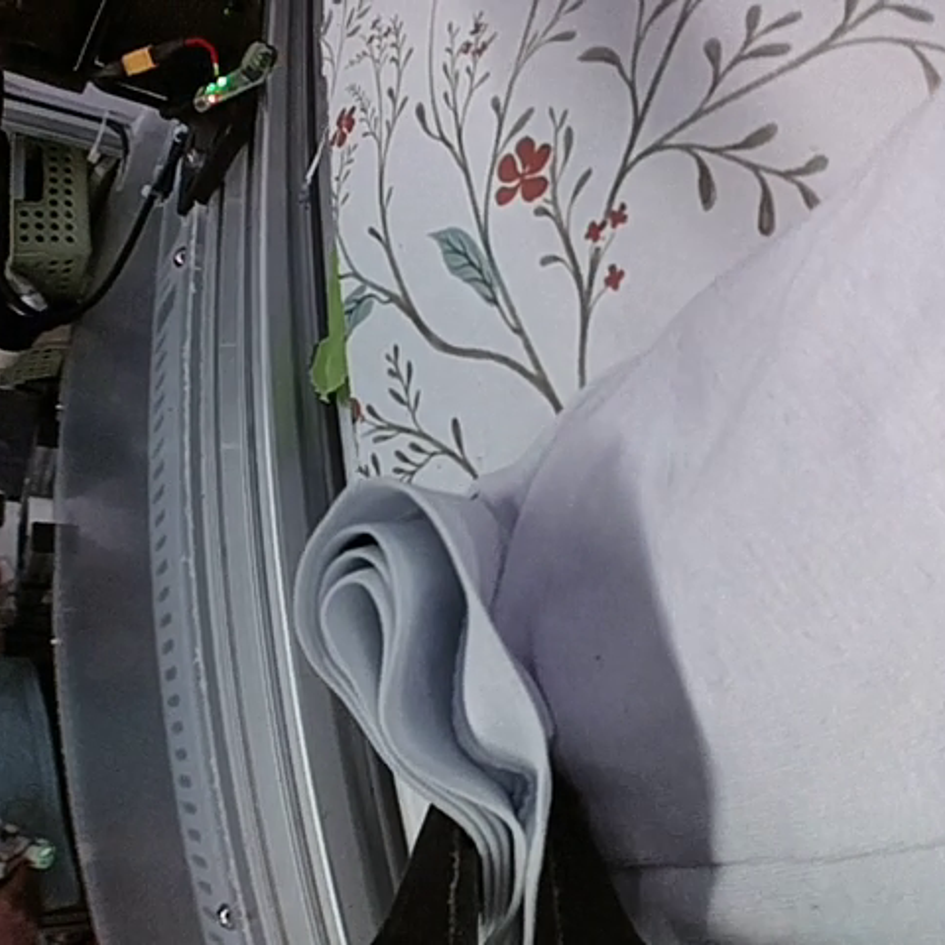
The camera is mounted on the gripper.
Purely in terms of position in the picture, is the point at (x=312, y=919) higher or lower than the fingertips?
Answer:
lower
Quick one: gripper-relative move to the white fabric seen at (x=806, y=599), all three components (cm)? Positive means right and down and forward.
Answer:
[+3, -5, -1]
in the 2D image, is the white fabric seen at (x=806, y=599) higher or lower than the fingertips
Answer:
higher
